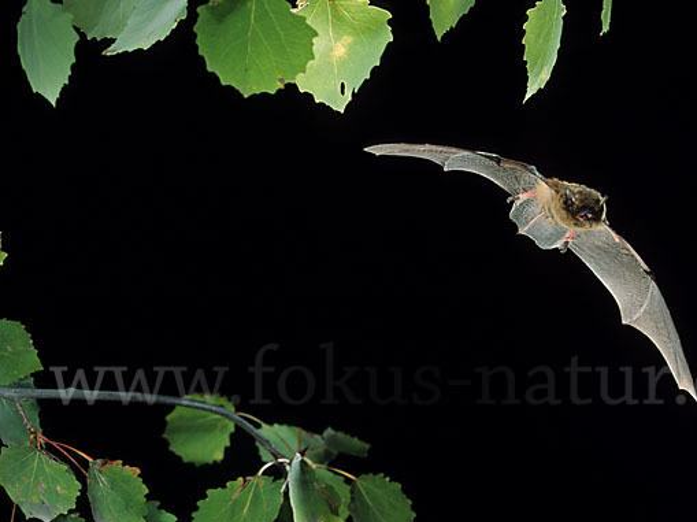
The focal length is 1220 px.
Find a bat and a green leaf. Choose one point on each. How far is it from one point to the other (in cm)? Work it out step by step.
Bat: at (571, 233), depth ≈ 60.6 cm
Green leaf: at (295, 443), depth ≈ 57.8 cm
Offset in the image plane ≈ 16.7 cm
Depth offset = 60.6 - 57.8 = 2.8 cm
Straight-line distance = sqrt(offset in the image plane^2 + depth offset^2) = sqrt(16.7^2 + 2.8^2) = 16.9 cm
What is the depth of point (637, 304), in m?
0.60
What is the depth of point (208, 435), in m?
0.58
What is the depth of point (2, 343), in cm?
48.7
